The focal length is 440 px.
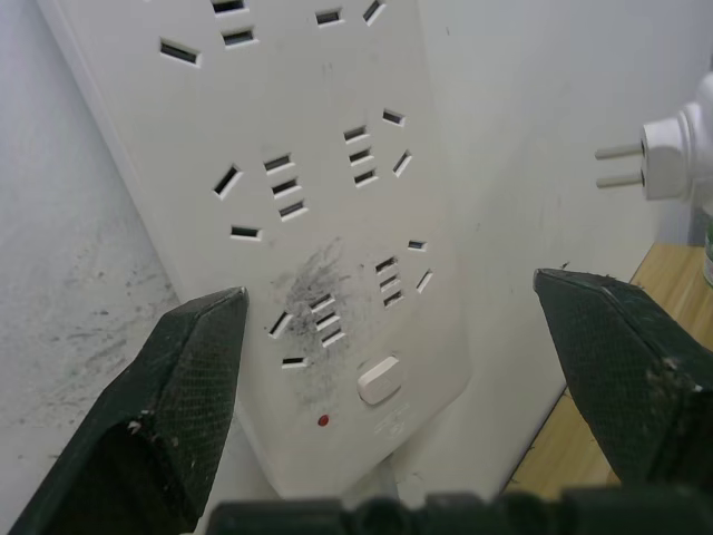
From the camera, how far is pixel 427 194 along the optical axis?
13.8cm

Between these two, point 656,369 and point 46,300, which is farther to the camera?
point 46,300

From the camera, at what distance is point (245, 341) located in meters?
0.110

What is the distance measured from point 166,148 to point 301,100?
3.3 cm

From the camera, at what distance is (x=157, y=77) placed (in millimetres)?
87

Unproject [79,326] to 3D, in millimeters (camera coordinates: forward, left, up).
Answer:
(105, 67, -15)

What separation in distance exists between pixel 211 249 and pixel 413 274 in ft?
0.214

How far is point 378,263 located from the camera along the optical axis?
130mm

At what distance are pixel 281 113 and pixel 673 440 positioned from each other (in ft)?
0.314

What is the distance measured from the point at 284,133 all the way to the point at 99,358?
73mm

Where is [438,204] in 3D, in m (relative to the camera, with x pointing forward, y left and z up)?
(0.142, -0.027, 0.019)

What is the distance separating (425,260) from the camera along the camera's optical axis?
14.3 cm

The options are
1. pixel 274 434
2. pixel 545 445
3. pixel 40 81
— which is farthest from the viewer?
pixel 545 445

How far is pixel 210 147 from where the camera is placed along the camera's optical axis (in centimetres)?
9.6

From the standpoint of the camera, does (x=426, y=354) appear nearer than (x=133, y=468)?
No

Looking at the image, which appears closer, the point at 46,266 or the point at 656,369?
the point at 656,369

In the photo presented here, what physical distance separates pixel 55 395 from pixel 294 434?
0.061 m

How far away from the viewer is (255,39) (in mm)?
95

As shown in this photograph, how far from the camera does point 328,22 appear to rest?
0.105 m

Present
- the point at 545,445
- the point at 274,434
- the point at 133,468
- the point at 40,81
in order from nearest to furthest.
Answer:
1. the point at 133,468
2. the point at 40,81
3. the point at 274,434
4. the point at 545,445

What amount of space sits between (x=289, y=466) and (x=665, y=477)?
94 millimetres

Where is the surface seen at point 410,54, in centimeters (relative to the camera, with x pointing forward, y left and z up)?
(12.1, -1.5, 5.8)

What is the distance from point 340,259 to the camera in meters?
0.121
